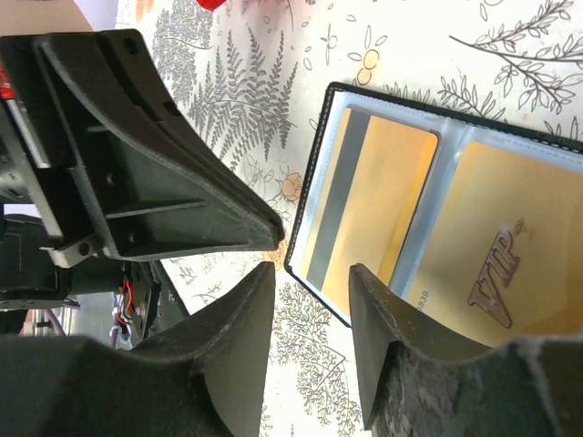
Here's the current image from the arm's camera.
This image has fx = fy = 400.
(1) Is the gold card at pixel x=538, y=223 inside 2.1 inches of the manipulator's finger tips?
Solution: No.
